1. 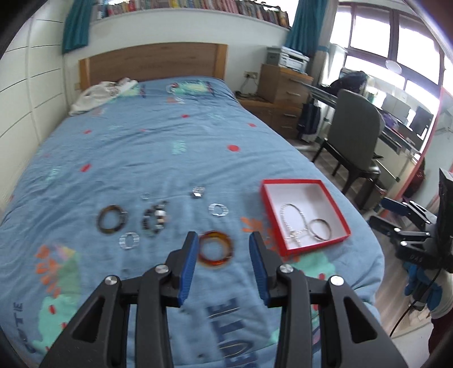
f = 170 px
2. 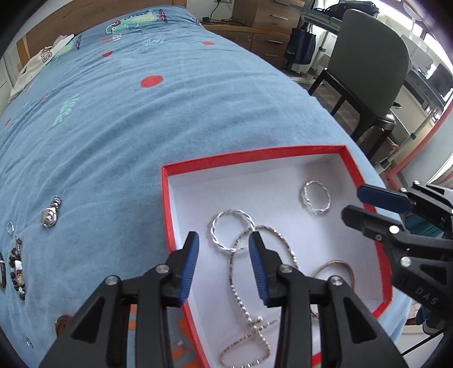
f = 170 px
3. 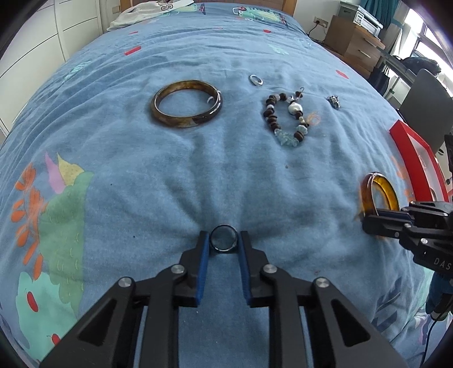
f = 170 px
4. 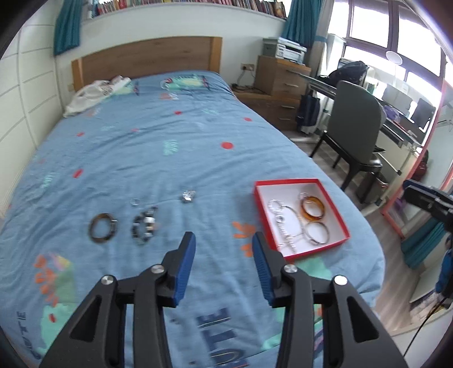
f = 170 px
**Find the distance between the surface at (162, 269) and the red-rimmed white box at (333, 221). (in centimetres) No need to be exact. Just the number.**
45

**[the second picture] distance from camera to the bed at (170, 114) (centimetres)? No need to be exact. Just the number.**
21

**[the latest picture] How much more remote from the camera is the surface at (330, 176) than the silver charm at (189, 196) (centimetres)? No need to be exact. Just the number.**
93

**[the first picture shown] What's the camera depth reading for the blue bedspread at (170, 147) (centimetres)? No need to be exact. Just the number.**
59

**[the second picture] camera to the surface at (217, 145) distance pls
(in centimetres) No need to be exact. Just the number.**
19

